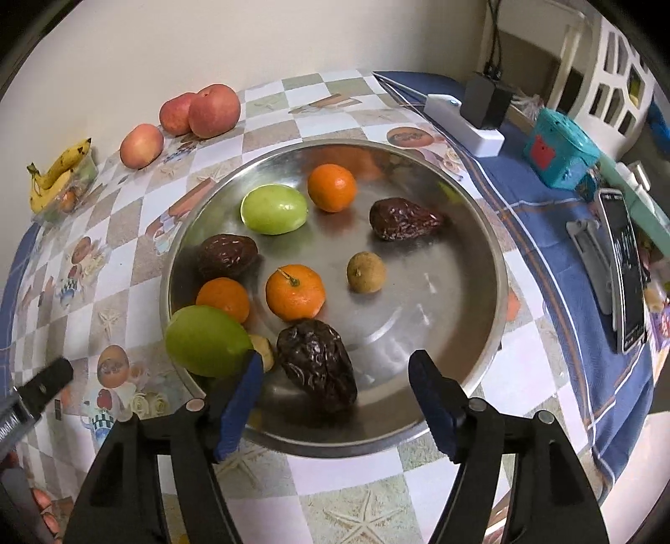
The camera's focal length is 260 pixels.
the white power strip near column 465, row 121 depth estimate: 223 mm
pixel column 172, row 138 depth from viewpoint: 306 mm
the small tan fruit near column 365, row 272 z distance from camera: 155 mm
